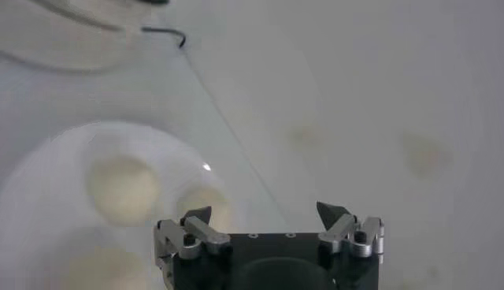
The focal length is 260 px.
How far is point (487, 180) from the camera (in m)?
0.45
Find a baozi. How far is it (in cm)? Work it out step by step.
Position in the image: (122, 189)
Opposite edges: (91, 168), (151, 208)
Span in pixels = √((151 − 91)² + (208 − 168)²) = 72 px
True span ≈ 8.5 cm
Distance = focal length × true span ÷ span in pixels = 260 × 8.5 ÷ 72 = 30.7 cm
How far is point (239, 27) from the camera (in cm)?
58.7
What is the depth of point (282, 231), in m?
0.57
